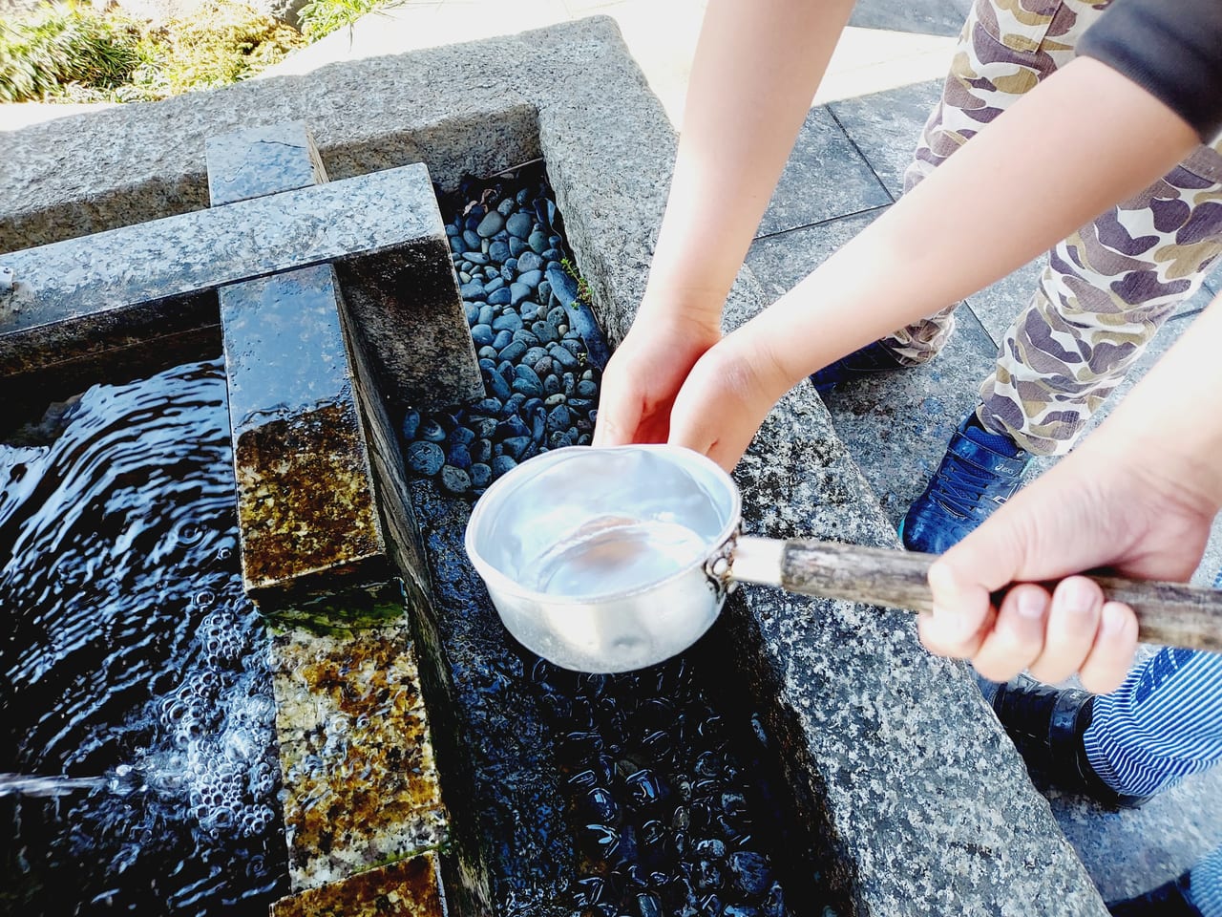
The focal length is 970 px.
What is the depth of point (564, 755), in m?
0.754
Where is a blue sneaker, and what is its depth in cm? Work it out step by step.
Position in the image: (964, 488)
Opposite edges: (913, 549), (1007, 437)
Apparent span = √((1007 − 913)² + (549 − 437)²) = 146 px
Actual span ≈ 13.0 cm
Distance from the camera = focal length × actual span ÷ apparent span = 970 × 13.0 ÷ 146 = 86.4 cm
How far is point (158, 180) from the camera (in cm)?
98.3
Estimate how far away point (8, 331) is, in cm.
74.8
